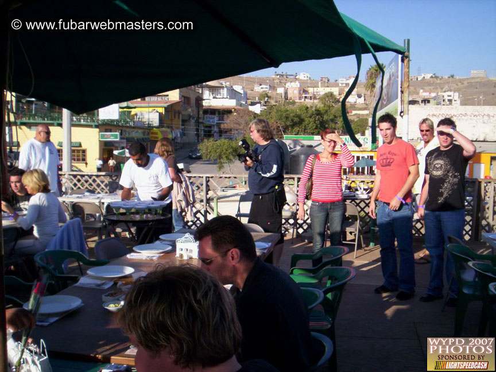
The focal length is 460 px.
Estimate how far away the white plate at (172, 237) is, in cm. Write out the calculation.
Opposite edges: (159, 238), (185, 233)
Actual size: about 25.7 cm
Size in the image = sqrt((185 - 159)^2 + (238 - 233)^2) = 26 px
Depth = focal length * actual size / size in the image = 460 * 25.7 / 26 = 454.7 cm
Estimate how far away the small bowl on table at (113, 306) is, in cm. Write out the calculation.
Opposite edges: (102, 304), (123, 304)
Actual size: about 11.2 cm
Size in the image = 123 - 102 = 21 px
Depth = focal length * actual size / size in the image = 460 * 11.2 / 21 = 245.3 cm
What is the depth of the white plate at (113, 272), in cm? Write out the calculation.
Opposite edges: (86, 271), (134, 271)
Actual size: about 32.1 cm
Size in the image = 134 - 86 = 48 px
Depth = focal length * actual size / size in the image = 460 * 32.1 / 48 = 307.6 cm
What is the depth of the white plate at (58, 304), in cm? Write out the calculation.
Opposite edges: (40, 304), (82, 304)
Actual size: about 22.9 cm
Size in the image = 82 - 40 = 42 px
Depth = focal length * actual size / size in the image = 460 * 22.9 / 42 = 250.8 cm
